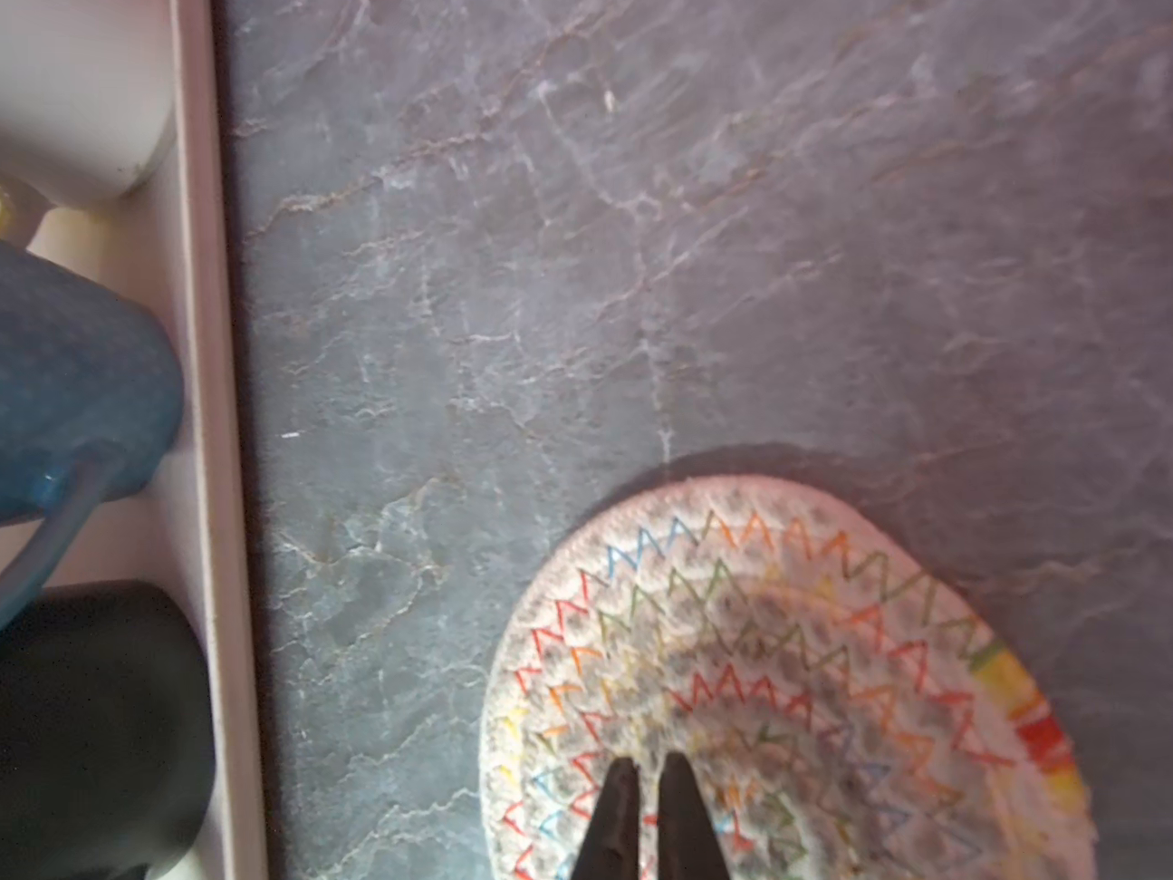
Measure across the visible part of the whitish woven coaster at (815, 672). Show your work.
Physical size ≈ 10.3 cm
Edges: (479, 741), (1069, 741)
Size in pixels = 1069 - 479 = 590 px
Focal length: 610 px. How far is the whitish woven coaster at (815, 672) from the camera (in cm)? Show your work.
Depth = focal length × physical size / size in pixels = 610 × 10.3 / 590 = 10.6 cm
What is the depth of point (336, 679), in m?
0.151
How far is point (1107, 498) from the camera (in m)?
0.091
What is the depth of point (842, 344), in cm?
10.7
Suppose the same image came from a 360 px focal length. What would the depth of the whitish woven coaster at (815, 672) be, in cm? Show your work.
Depth = focal length × physical size / size in pixels = 360 × 10.3 / 590 = 6.3 cm
